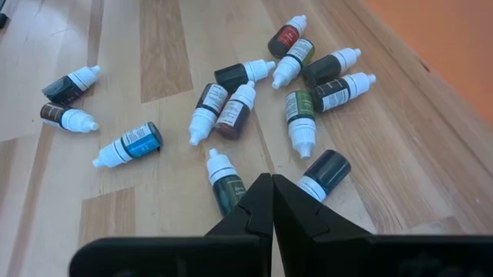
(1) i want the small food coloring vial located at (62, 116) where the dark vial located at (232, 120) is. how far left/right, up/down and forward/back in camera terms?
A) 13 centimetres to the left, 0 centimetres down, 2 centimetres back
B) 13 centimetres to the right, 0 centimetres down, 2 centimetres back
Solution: B
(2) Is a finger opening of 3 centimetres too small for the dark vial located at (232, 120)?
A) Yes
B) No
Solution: B
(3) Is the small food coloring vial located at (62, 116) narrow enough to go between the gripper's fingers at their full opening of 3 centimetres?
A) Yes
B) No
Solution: A
